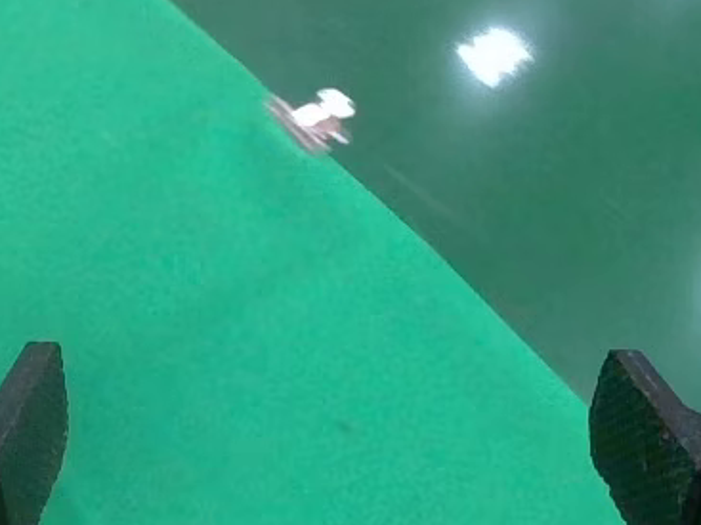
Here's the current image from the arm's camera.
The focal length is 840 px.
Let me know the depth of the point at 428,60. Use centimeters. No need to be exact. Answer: 77
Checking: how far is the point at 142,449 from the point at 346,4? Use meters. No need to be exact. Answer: 0.48
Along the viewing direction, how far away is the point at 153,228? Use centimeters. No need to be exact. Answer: 67
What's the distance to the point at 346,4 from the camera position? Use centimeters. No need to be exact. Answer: 82
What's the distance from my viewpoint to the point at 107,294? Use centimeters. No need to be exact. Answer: 63
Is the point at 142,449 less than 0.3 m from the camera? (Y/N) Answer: N
